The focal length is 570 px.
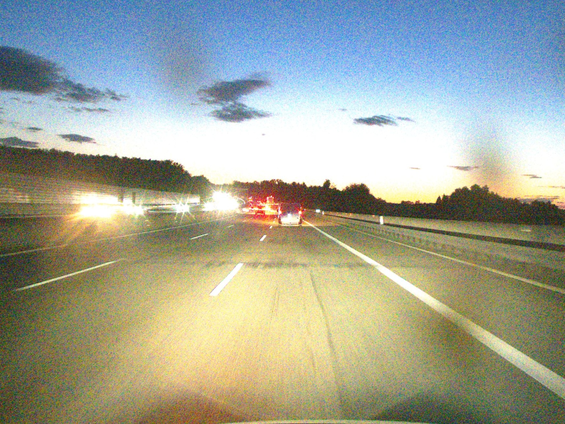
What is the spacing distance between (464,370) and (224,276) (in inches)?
325

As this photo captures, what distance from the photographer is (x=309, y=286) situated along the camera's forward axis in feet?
38.2

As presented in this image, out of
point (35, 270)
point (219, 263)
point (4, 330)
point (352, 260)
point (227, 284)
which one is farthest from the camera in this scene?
point (352, 260)

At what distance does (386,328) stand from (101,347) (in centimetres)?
358

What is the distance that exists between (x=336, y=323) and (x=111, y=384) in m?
3.66

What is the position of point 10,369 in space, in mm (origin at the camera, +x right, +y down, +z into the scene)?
(-2557, 1407, 5472)

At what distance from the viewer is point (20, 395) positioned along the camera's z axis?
4.78m

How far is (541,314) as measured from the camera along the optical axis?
8.77 metres

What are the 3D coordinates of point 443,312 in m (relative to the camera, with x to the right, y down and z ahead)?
(2.51, 1.50, 8.82)

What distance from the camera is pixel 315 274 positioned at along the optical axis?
544 inches

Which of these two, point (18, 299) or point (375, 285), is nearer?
point (18, 299)

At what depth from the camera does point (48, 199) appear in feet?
232

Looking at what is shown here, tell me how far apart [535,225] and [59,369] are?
1456 centimetres

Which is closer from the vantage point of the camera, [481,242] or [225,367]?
[225,367]

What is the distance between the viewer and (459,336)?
279 inches

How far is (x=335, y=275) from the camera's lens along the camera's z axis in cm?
1367

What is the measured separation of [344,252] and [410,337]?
14.7 m

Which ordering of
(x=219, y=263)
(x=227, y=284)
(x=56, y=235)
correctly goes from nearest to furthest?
(x=227, y=284) → (x=219, y=263) → (x=56, y=235)

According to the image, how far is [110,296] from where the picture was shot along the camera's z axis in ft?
32.7

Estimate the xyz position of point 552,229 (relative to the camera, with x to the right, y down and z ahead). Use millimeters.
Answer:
(7390, 465, 15328)

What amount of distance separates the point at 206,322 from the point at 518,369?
4084mm

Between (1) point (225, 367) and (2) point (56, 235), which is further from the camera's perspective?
(2) point (56, 235)

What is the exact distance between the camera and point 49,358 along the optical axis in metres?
5.90
